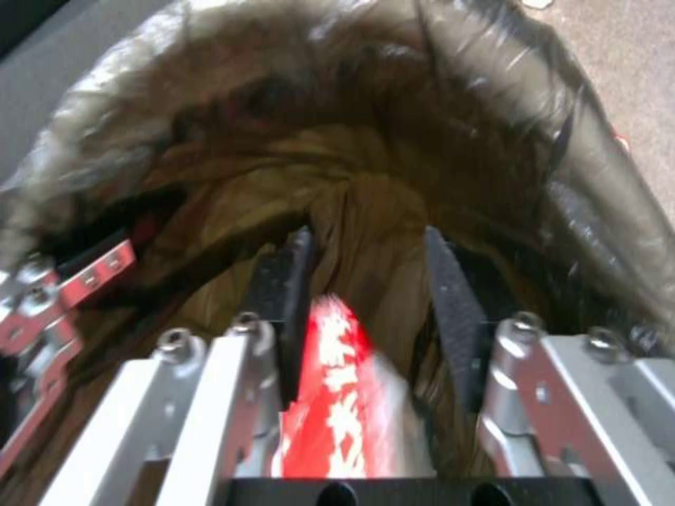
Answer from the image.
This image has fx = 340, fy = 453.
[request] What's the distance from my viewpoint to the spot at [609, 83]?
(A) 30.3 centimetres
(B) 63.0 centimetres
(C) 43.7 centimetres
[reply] (B) 63.0 centimetres
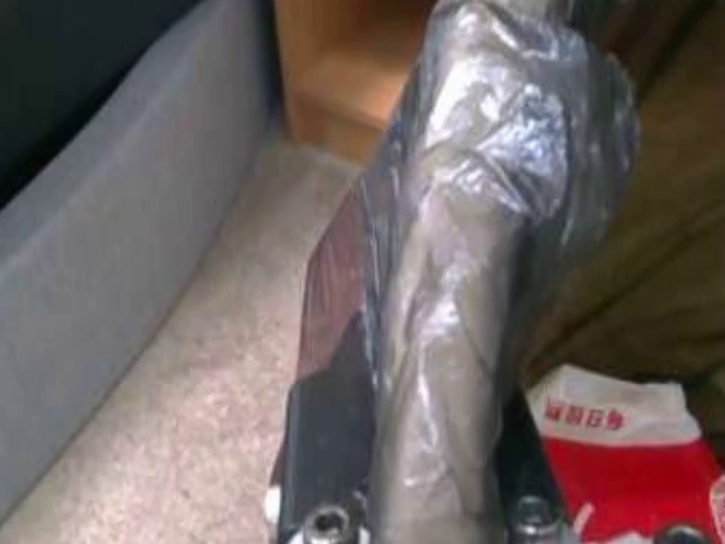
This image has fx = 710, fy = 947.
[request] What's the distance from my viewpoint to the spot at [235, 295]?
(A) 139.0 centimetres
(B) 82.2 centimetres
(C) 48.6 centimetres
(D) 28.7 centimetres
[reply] (B) 82.2 centimetres
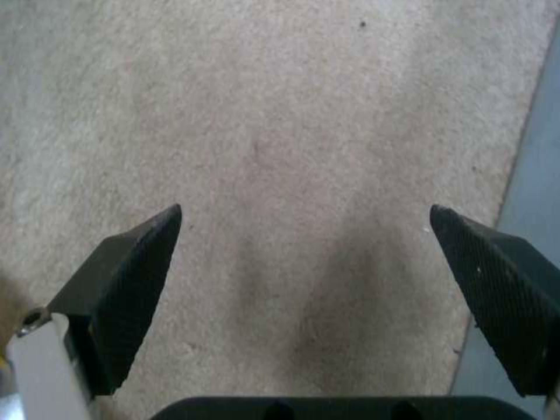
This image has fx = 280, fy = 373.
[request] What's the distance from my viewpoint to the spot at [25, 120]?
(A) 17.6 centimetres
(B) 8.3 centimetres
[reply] (A) 17.6 centimetres
